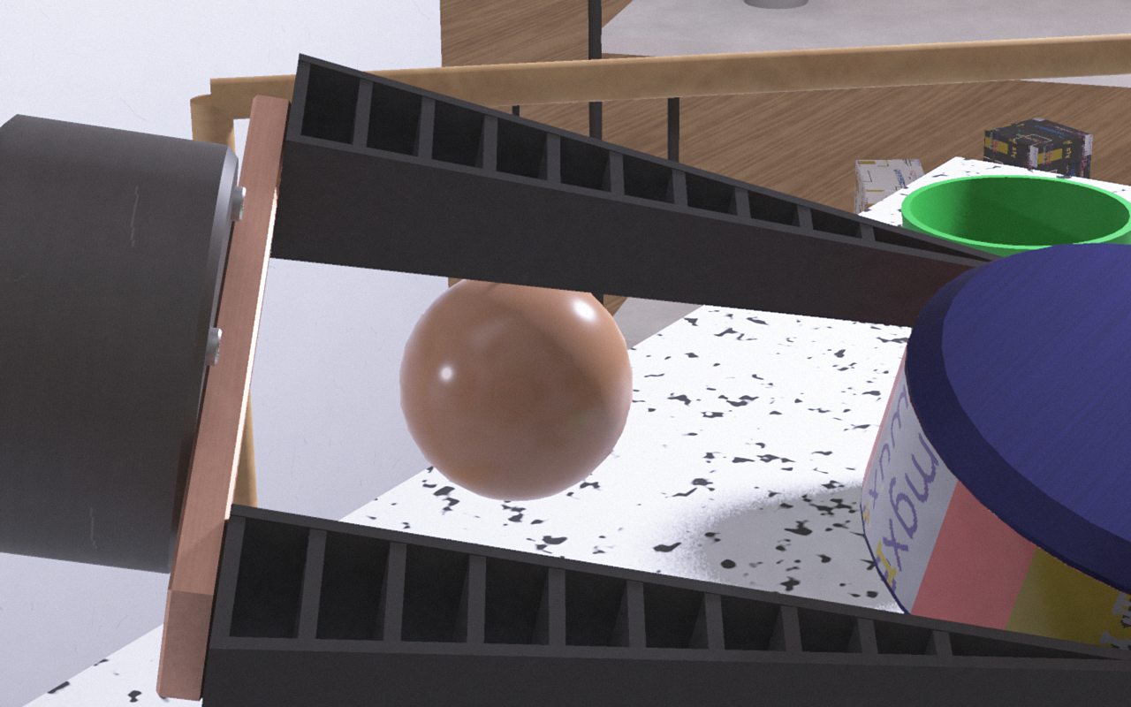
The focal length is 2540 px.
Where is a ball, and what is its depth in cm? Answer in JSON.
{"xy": [515, 388], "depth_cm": 58.6}
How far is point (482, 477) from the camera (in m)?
0.599
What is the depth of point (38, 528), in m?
0.336
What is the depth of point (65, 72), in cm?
121.3
